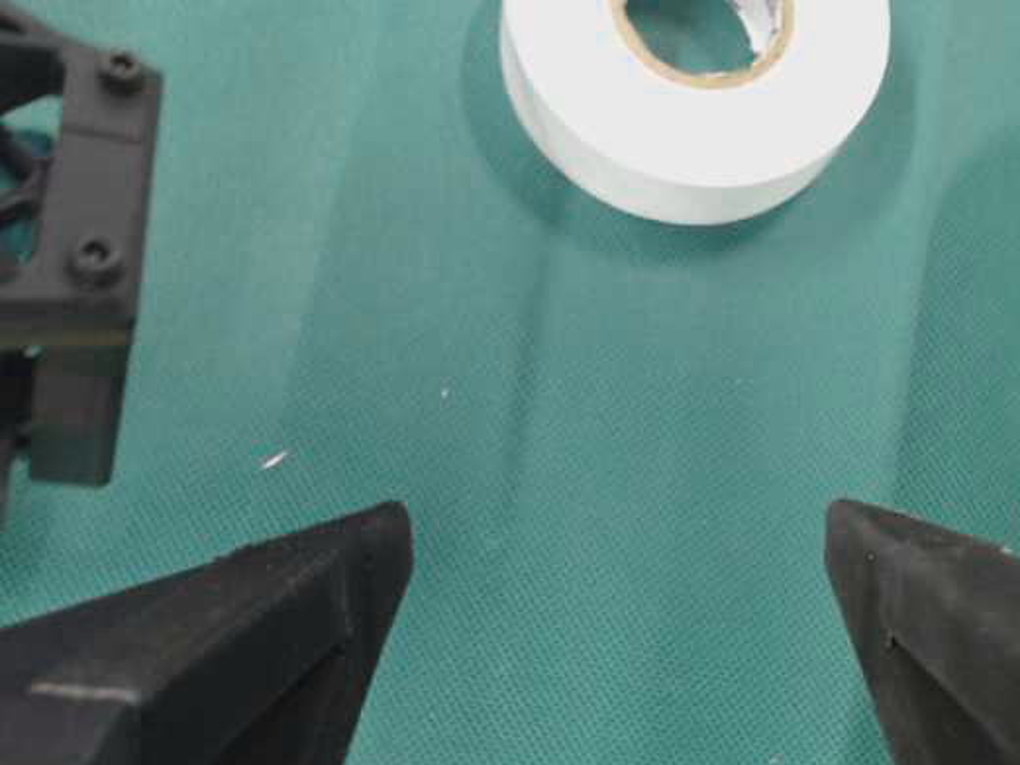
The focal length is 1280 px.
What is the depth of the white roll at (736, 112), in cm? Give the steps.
Actual span ≈ 6.8 cm
Edge pixels: (516, 112), (866, 112)
Span in pixels = 866 − 516 = 350 px
Depth = focal length × actual span / span in pixels = 1280 × 6.8 / 350 = 24.9 cm
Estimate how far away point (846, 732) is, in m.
0.240
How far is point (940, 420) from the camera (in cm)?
25.6
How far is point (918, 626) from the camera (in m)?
0.122
